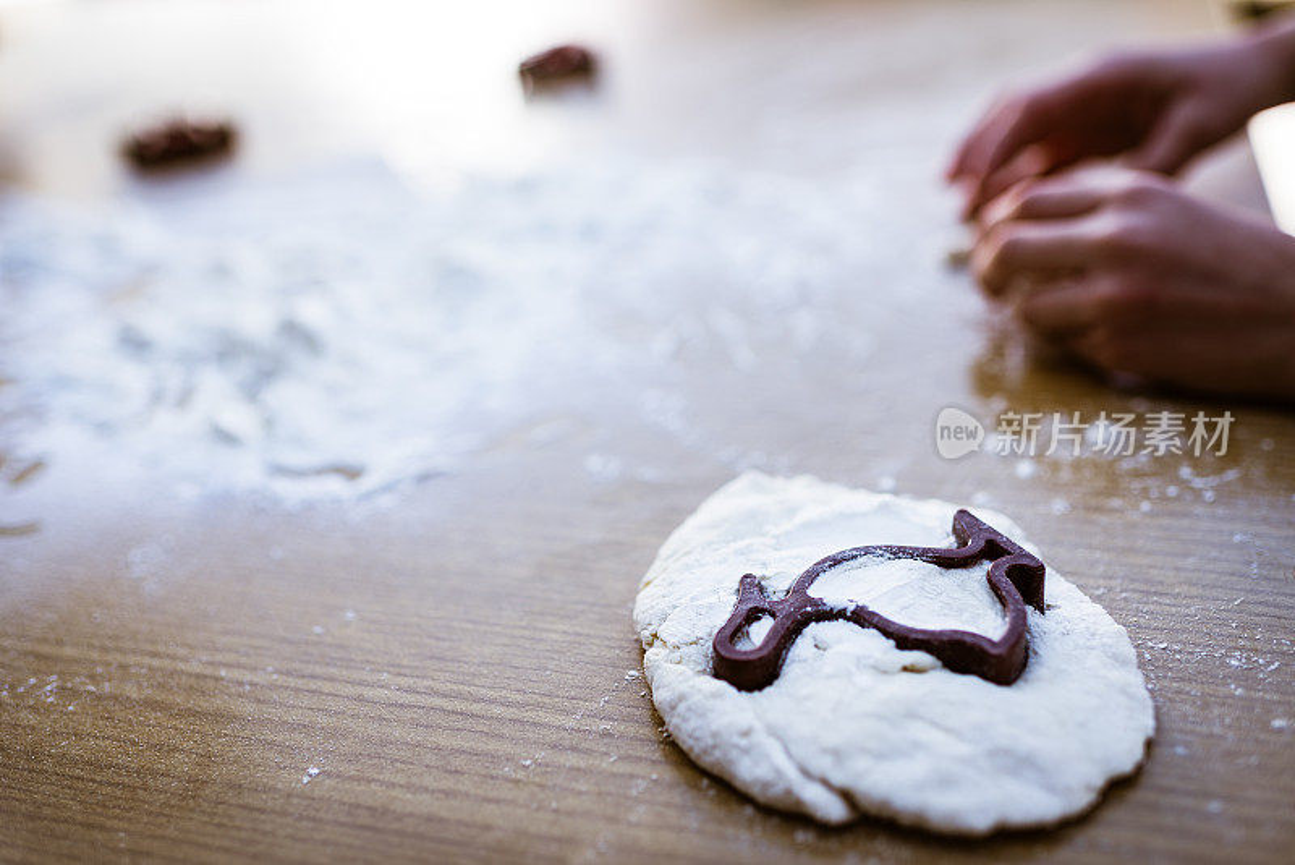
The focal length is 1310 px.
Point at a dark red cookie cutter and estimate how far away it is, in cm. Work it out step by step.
Pixel: (941, 643)
Edge pixels: (714, 640), (1041, 588)
Apparent size = sqrt((1041 - 714)^2 + (640 - 588)^2) = 331 px
Actual size ≈ 8.1 cm
Depth = focal length * actual size / apparent size = 1310 * 8.1 / 331 = 32.1 cm
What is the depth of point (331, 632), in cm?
37.4
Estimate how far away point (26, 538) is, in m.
0.429
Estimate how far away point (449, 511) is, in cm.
41.9
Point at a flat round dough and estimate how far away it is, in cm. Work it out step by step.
Pixel: (878, 687)
Edge pixels: (640, 590), (1140, 760)
Apparent size = sqrt((1140 - 640)^2 + (760 - 590)^2) = 528 px
Actual size ≈ 12.6 cm
Depth = focal length * actual size / apparent size = 1310 * 12.6 / 528 = 31.3 cm
